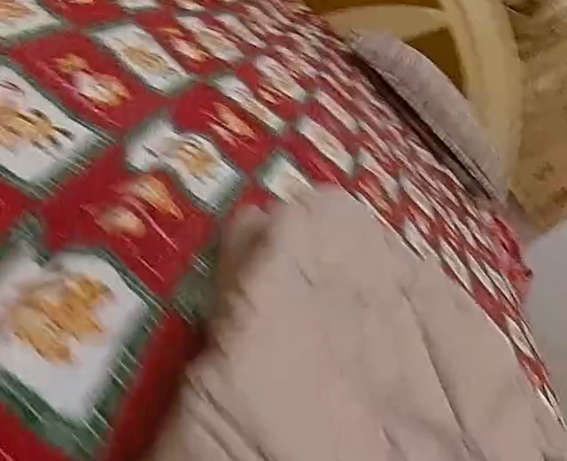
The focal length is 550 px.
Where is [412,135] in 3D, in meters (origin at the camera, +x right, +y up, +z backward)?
(0.328, 0.259, -1.378)

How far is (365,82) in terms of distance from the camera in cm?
134.6

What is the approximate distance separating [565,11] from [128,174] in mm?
1663

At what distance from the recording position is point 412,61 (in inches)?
52.54

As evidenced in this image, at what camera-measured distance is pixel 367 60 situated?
1.290 meters

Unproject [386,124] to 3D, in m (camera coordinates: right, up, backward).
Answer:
(0.218, 0.237, -1.153)

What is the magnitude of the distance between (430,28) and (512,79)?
30.6 cm

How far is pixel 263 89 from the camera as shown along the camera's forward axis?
57.6cm

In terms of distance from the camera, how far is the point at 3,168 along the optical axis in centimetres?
19.9

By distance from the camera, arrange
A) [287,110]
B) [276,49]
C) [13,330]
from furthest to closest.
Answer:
[276,49] → [287,110] → [13,330]

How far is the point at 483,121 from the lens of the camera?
1.647 metres

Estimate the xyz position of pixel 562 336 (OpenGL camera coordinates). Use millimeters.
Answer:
(1110, -370, -1926)

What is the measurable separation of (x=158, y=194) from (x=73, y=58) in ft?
0.377

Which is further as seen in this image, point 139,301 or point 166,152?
point 166,152

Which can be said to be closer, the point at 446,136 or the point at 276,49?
the point at 276,49

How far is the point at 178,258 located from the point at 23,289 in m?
0.090

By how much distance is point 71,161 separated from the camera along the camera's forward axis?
0.236m

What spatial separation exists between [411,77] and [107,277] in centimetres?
125.0

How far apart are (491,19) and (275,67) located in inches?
44.55

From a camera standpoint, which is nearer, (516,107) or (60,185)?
(60,185)

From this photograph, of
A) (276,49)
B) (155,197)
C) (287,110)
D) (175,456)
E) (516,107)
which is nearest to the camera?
(175,456)

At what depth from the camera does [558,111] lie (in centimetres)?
162.1

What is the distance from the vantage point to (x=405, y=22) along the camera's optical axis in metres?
1.547
